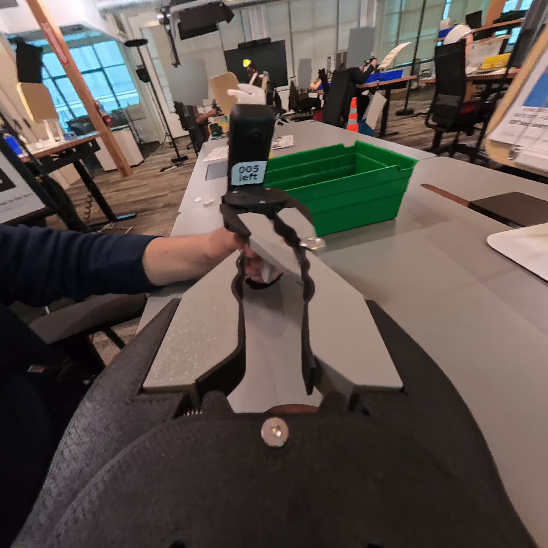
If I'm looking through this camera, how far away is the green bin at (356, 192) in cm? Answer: Roughly 37.4 cm
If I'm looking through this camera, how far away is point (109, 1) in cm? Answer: Roughly 406.3 cm
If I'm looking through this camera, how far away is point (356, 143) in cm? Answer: Roughly 52.2 cm
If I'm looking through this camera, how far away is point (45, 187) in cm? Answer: Roughly 153.1 cm
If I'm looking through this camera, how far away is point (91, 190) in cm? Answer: Roughly 250.0 cm
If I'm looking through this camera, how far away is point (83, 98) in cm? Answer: Roughly 367.4 cm
